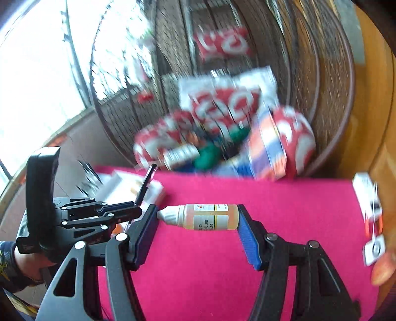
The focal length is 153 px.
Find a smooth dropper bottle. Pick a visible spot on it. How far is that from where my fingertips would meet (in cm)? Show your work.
Where the fingertips would meet: pixel (197, 208), depth ≈ 12.9 cm
Smooth dropper bottle: pixel (200, 217), depth ≈ 10.2 cm
Ahead = object depth - fingertip depth = 10.2 - 12.9 = -2.7 cm
Right of the fingertips ≈ 0.2 cm
Down from the fingertips ≈ -0.1 cm
Distance = √(ahead² + right² + down²) = √((-2.7)² + 0.2² + (-0.1)²) = 2.7 cm
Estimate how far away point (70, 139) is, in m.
0.538
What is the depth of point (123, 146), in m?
0.622
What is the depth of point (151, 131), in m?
0.626
